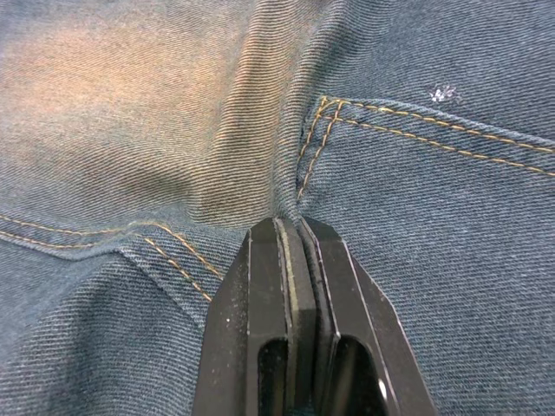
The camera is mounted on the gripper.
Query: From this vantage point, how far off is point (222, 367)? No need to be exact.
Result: around 6 centimetres
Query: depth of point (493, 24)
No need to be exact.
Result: around 11 centimetres
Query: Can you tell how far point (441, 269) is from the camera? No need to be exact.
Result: around 9 centimetres
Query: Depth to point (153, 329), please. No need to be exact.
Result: around 9 centimetres
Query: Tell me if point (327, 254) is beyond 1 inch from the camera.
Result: yes
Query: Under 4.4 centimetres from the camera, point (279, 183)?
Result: no
